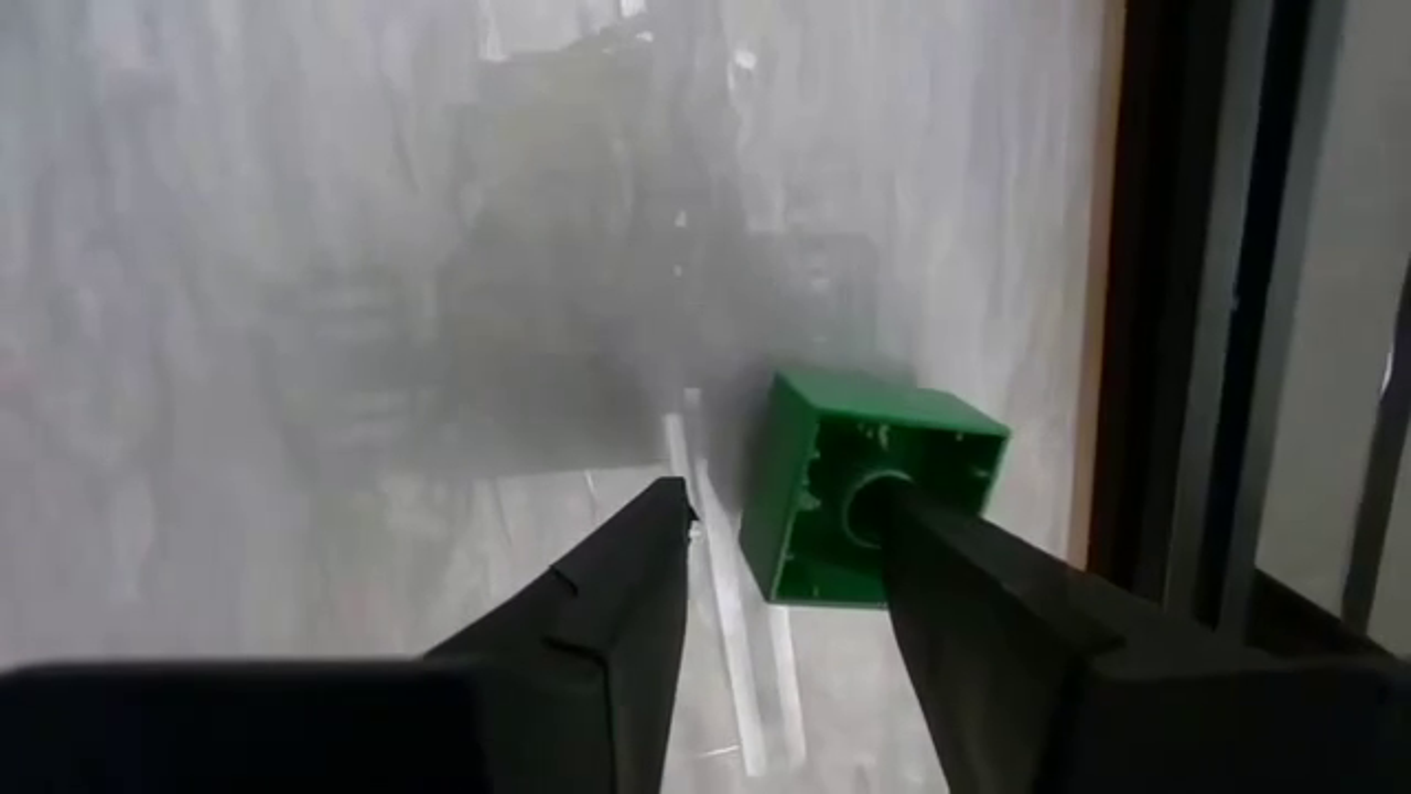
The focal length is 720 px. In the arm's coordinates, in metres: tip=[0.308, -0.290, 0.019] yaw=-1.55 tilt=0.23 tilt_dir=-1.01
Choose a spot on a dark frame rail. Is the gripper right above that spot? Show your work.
Dark frame rail: at (1147, 309)
Going straight down, the gripper lands at: (768, 509)
Gap right in the image ≈ 0.073 m
Gap up in the image ≈ 0.029 m
Image right, in the arm's axes = (cos(yaw), sin(yaw)) = (cos(-1.55), sin(-1.55)) = (0.021, -1.000)
Image up, in the arm's axes = (-sin(yaw), cos(yaw)) = (1.000, 0.021)
Move = gap right × image right + gap up × image up = 0.073 × (0.021, -1.000) + 0.029 × (1.000, 0.021) = (0.031, -0.072) m
Target = tip + move = (0.308, -0.290) + (0.031, -0.072) = (0.339, -0.362) m
Distance to move = √(0.031² + (-0.072)²) = 0.078 m
Lined up (within 0.02 m)? 0.078 ≥ 0.02, so no
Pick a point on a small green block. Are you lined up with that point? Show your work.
Small green block: at (838, 477)
Going straight down, the gripper lands at: (768, 509)
Gap right in the image ≈ 0.010 m
Gap up in the image ≈ 0.006 m
Image right, in the arm's axes = (cos(yaw), sin(yaw)) = (cos(-1.55), sin(-1.55)) = (0.021, -1.000)
Image up, in the arm's axes = (-sin(yaw), cos(yaw)) = (1.000, 0.021)
Move = gap right × image right + gap up × image up = 0.010 × (0.021, -1.000) + 0.006 × (1.000, 0.021) = (0.006, -0.010) m
Target = tip + move = (0.308, -0.290) + (0.006, -0.010) = (0.314, -0.300) m
Distance to move = √(0.006² + (-0.010)²) = 0.012 m
Lined up (within 0.02 m)? 0.012 < 0.02, so yes
